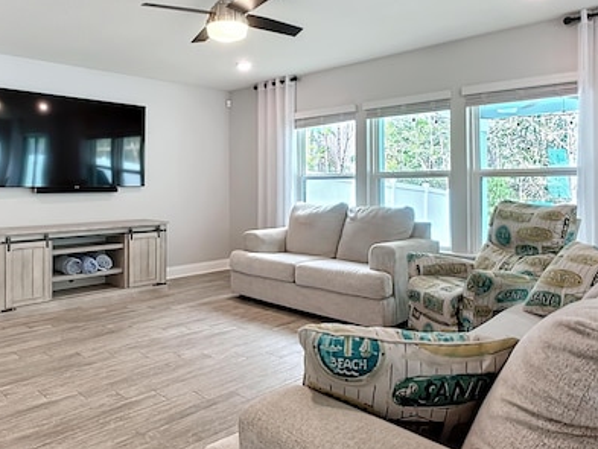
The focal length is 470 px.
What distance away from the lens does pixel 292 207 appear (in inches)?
206

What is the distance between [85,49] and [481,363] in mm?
4374

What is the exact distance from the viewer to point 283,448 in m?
1.00

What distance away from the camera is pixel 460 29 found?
4.01 meters

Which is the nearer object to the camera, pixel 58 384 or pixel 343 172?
pixel 58 384

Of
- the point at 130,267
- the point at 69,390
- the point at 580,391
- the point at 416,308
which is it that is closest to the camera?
the point at 580,391

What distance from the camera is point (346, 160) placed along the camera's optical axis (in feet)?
17.5

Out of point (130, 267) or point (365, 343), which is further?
point (130, 267)

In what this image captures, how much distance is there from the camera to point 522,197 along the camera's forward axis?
420 cm

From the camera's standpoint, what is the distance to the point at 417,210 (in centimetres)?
486

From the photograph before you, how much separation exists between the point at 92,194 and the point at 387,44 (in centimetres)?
349

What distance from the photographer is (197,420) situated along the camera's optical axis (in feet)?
7.96

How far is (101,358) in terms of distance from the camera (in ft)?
10.4

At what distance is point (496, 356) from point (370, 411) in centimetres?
29

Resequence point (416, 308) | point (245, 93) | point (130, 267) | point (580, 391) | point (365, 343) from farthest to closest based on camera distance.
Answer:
point (245, 93) → point (130, 267) → point (416, 308) → point (365, 343) → point (580, 391)

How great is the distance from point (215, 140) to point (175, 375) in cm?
393

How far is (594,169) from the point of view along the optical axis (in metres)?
3.74

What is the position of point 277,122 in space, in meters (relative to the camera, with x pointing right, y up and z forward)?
(-0.28, 1.26, 5.68)

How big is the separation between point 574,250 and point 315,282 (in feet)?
6.74

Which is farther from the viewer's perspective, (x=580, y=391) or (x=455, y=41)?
(x=455, y=41)

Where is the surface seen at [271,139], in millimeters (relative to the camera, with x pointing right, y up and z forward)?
(-358, 1069, 5768)

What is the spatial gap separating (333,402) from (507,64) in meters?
3.87

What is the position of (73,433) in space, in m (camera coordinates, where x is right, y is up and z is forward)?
(-1.07, -0.98, 2.24)
